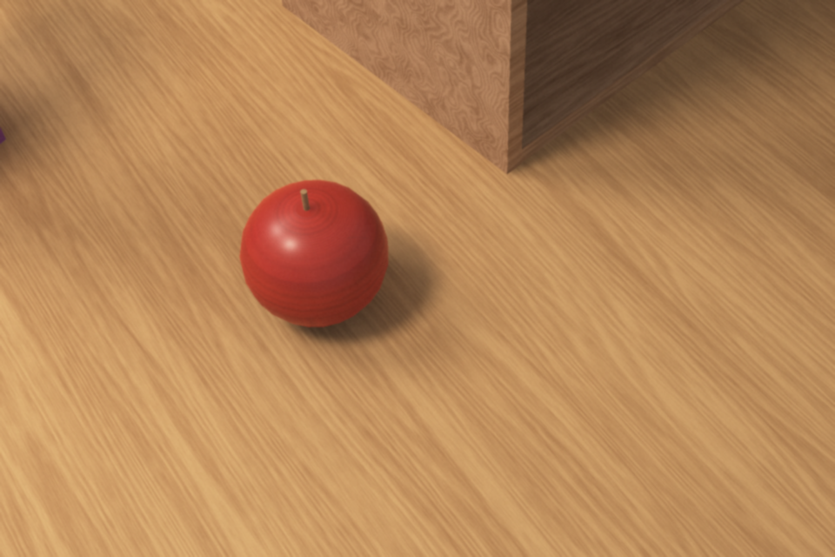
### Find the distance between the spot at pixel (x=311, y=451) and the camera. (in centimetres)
47.0

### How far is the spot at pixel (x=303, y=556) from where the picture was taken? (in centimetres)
44.3

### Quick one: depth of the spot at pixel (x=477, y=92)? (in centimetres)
53.3

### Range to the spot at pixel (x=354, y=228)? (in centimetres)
47.2

